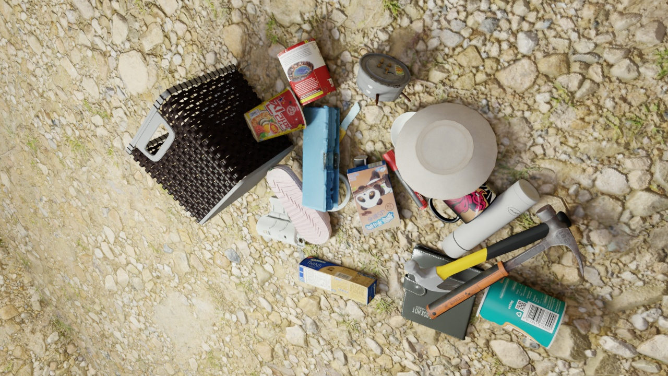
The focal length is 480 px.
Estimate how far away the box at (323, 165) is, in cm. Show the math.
Edges: (321, 107), (320, 211)
Actual size across the view ≈ 23.4 cm
Size in the image = √((321 − 320)² + (211 − 107)²) = 104 px
Depth = focal length × actual size / size in the image = 480 × 23.4 / 104 = 108.0 cm
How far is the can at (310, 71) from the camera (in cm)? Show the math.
Edges: (294, 44), (319, 99)
Actual size across the view ≈ 12.6 cm
Size in the image = √((319 − 294)² + (99 − 44)²) = 60 px
Depth = focal length × actual size / size in the image = 480 × 12.6 / 60 = 100.8 cm
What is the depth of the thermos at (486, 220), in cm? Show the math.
Edges: (446, 254), (533, 186)
Actual size across the view ≈ 22.1 cm
Size in the image = √((533 − 446)² + (254 − 186)²) = 110 px
Depth = focal length × actual size / size in the image = 480 × 22.1 / 110 = 96.4 cm
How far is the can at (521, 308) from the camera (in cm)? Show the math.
Edges: (483, 294), (559, 326)
Actual size across the view ≈ 16.5 cm
Size in the image = √((559 − 483)² + (326 − 294)²) = 82 px
Depth = focal length × actual size / size in the image = 480 × 16.5 / 82 = 96.6 cm
